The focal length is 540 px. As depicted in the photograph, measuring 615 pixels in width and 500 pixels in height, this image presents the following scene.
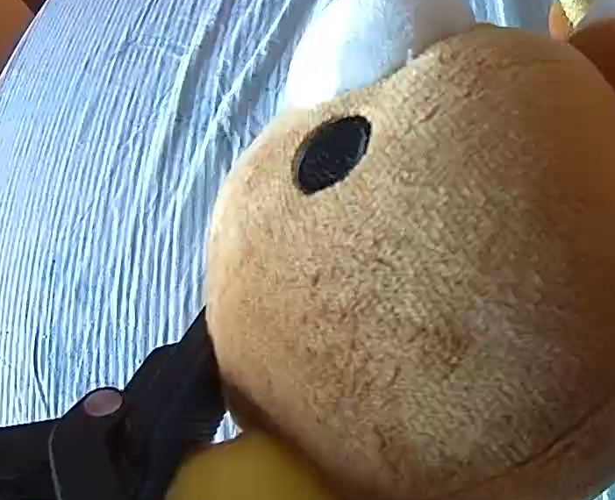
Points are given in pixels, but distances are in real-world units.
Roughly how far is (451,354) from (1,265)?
0.462m

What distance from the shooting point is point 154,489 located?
0.254 feet

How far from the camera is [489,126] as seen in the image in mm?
68

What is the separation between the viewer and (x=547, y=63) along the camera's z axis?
0.071 m

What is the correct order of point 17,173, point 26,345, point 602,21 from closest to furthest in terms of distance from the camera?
point 602,21 → point 26,345 → point 17,173

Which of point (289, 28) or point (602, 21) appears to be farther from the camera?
point (289, 28)

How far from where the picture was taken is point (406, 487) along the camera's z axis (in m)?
0.070

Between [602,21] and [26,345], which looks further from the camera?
[26,345]

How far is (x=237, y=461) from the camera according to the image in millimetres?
80

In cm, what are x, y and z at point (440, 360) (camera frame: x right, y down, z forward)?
(1.6, 1.4, 6.6)

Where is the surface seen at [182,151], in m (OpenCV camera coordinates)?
(-0.095, -0.070, 0.392)

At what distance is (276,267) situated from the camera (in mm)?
82

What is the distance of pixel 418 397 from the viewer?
6.8 centimetres

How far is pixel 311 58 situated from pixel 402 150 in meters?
0.028

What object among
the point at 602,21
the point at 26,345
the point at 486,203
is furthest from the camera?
the point at 26,345

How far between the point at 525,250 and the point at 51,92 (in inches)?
21.07

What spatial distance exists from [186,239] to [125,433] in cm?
28.7

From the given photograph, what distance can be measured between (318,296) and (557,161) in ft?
0.125

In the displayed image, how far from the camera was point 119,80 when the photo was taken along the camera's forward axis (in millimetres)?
452

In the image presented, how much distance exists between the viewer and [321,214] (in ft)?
0.257

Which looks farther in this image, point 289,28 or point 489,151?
point 289,28

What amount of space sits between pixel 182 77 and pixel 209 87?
3.2cm

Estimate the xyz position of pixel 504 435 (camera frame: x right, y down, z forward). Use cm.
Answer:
(2.4, 2.5, 6.4)
